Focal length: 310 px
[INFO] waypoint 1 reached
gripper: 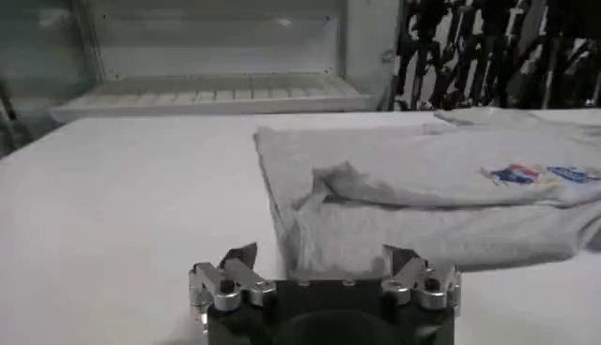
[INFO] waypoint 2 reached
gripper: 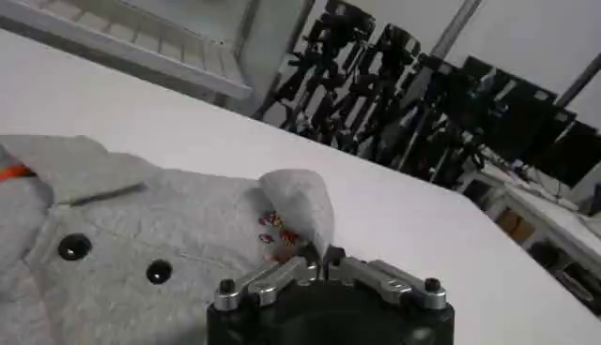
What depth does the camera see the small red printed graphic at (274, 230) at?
Approximately 28.8 cm.
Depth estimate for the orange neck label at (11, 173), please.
Approximately 21.7 cm.
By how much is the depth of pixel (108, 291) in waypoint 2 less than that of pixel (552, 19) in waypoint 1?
97.2 cm.
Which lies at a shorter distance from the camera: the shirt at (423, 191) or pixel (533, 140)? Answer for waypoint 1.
The shirt at (423, 191).
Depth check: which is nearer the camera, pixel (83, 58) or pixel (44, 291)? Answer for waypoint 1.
Pixel (44, 291).
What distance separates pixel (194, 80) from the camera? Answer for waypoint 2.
Approximately 79.7 cm.
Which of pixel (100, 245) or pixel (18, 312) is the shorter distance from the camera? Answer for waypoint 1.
Pixel (18, 312).
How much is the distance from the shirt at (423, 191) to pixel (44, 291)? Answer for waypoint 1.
Approximately 32.9 cm.
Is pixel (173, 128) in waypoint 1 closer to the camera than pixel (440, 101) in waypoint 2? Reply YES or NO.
YES.
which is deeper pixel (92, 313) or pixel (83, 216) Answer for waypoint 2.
Pixel (83, 216).
